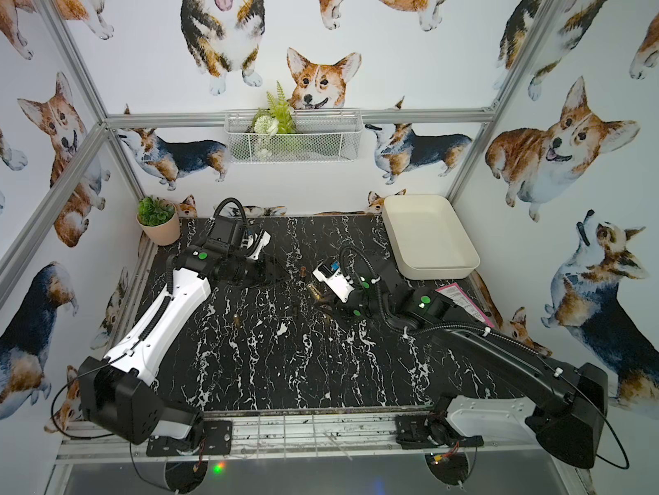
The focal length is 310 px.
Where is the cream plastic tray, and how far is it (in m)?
(434, 253), 0.769 m
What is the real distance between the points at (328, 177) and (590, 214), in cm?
71.4
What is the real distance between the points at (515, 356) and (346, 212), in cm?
89.1
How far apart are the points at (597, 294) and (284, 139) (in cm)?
82.0
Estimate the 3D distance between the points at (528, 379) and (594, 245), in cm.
46.1
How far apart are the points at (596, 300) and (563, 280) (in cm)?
8.6
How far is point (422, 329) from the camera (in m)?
0.51
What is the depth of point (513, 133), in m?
0.90
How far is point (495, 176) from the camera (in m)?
0.99
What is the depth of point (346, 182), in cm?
116.0
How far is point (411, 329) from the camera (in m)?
0.52
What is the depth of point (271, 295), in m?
1.01
